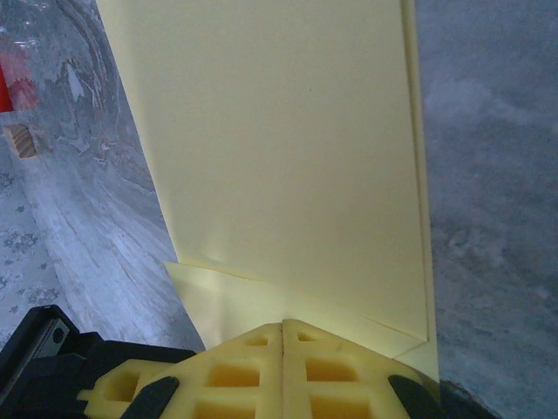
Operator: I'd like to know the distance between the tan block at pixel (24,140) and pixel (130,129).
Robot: About 27.6 cm
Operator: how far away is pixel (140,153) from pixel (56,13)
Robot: About 8.6 cm
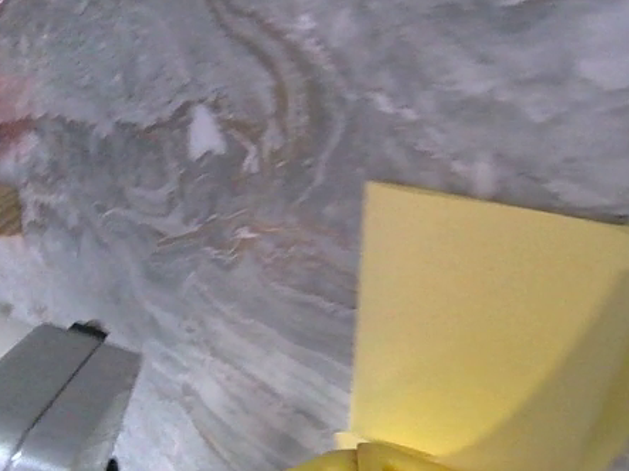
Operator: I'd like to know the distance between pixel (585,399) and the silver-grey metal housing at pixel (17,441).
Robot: About 10.0 cm
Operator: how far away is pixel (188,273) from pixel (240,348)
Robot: About 3.8 cm
